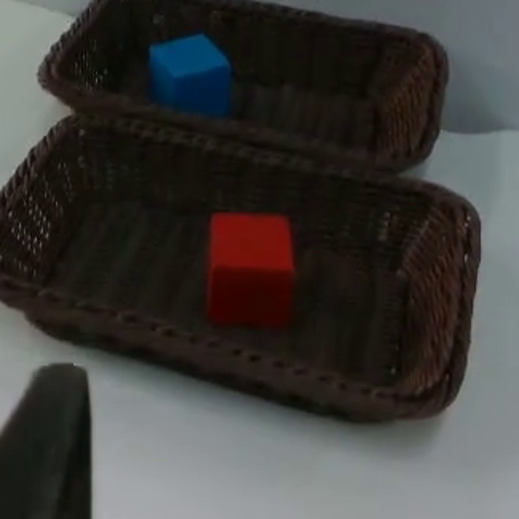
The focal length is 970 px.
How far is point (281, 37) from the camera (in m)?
0.81
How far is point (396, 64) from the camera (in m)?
0.78
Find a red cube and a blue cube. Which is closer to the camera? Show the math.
Red cube: pixel (249, 288), depth: about 58.1 cm
Blue cube: pixel (190, 71), depth: about 73.4 cm
Depths: 58.1 < 73.4
Closer to the camera: red cube
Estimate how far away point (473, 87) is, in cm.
79.7
